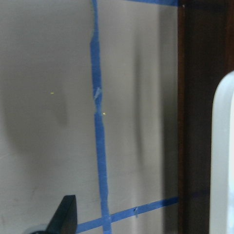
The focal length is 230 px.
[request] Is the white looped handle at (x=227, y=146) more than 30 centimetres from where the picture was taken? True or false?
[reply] false
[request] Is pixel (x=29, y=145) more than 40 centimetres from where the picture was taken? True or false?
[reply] false
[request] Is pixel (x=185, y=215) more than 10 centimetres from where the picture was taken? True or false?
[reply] true
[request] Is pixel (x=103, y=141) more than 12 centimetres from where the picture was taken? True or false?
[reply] true
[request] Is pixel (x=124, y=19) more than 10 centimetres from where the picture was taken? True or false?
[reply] true
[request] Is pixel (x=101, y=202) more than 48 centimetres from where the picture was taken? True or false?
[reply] false
